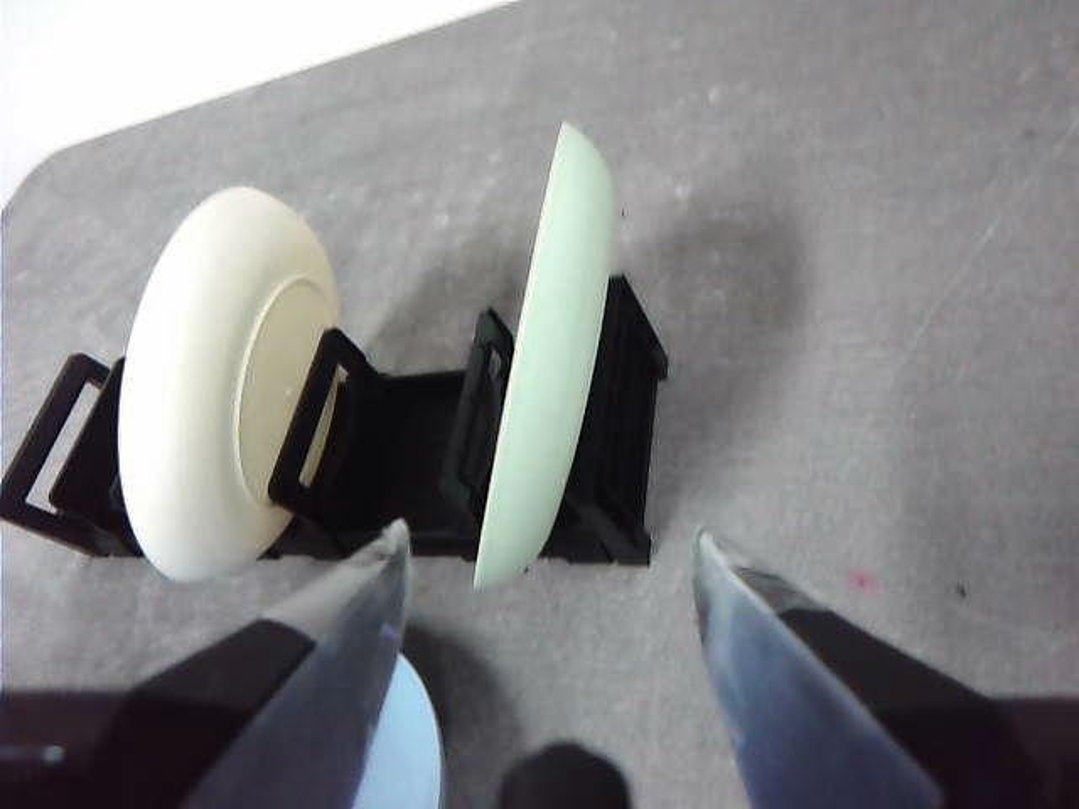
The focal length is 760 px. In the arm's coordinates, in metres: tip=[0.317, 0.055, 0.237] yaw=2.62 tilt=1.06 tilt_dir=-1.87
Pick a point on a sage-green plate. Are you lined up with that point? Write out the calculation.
Sage-green plate: pixel (550, 354)
Spot straight below the gripper: (750, 789)
Gap right in the image: about -0.022 m
Gap up in the image: about 0.097 m
Image right, in the arm's axes = (cos(yaw), sin(yaw)) = (cos(2.62), sin(2.62)) = (-0.867, 0.498)
Image up, in the arm's axes = (-sin(yaw), cos(yaw)) = (-0.498, -0.867)
Move = gap right * image right + gap up * image up = -0.022 * (-0.867, 0.498) + 0.097 * (-0.498, -0.867) = (-0.029, -0.095) m
New position = tip + move = (0.317, 0.055) + (-0.029, -0.095) = (0.288, -0.040) m
Length of the move = sqrt((-0.029)^2 + (-0.095)^2) = 0.099 m
Lined up (within 0.02 m)? 0.099 >= 0.02, so no
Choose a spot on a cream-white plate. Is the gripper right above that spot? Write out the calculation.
Cream-white plate: pixel (220, 378)
Spot straight below the gripper: (750, 789)
Gap right in the image: about -0.174 m
Gap up in the image: about 0.138 m
Image right, in the arm's axes = (cos(yaw), sin(yaw)) = (cos(2.62), sin(2.62)) = (-0.867, 0.498)
Image up, in the arm's axes = (-sin(yaw), cos(yaw)) = (-0.498, -0.867)
Move = gap right * image right + gap up * image up = -0.174 * (-0.867, 0.498) + 0.138 * (-0.498, -0.867) = (0.082, -0.206) m
New position = tip + move = (0.317, 0.055) + (0.082, -0.206) = (0.399, -0.151) m
Length of the move = sqrt(0.082^2 + (-0.206)^2) = 0.222 m
Lined up (within 0.02 m)? 0.222 >= 0.02, so no
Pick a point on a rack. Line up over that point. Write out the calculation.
Rack: pixel (395, 454)
Spot straight below the gripper: (750, 789)
Gap right in the image: about -0.180 m
Gap up in the image: about 0.189 m
Image right, in the arm's axes = (cos(yaw), sin(yaw)) = (cos(2.62), sin(2.62)) = (-0.867, 0.498)
Image up, in the arm's axes = (-sin(yaw), cos(yaw)) = (-0.498, -0.867)
Move = gap right * image right + gap up * image up = -0.180 * (-0.867, 0.498) + 0.189 * (-0.498, -0.867) = (0.062, -0.254) m
New position = tip + move = (0.317, 0.055) + (0.062, -0.254) = (0.379, -0.199) m
Length of the move = sqrt(0.062^2 + (-0.254)^2) = 0.261 m
Lined up before moving (within 0.02 m)? 0.261 >= 0.02, so no
